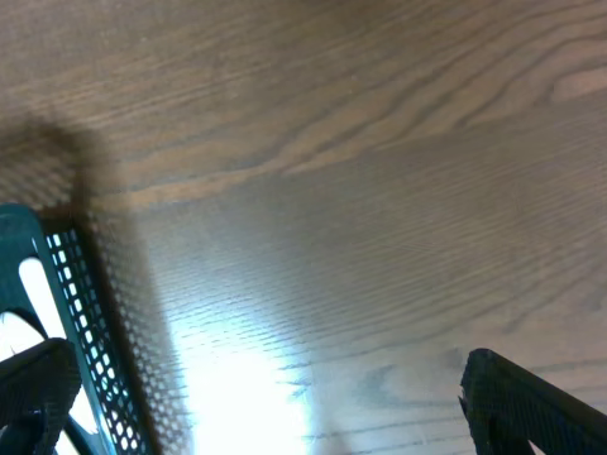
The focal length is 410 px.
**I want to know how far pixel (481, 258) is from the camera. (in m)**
0.357 meters.

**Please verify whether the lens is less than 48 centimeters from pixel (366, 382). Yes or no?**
Yes.

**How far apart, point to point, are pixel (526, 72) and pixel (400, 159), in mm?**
121 millimeters.

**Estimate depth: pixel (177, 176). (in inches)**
12.9 inches.

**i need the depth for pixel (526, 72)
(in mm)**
342 millimeters.

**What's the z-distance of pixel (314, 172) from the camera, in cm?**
33.8 centimeters.

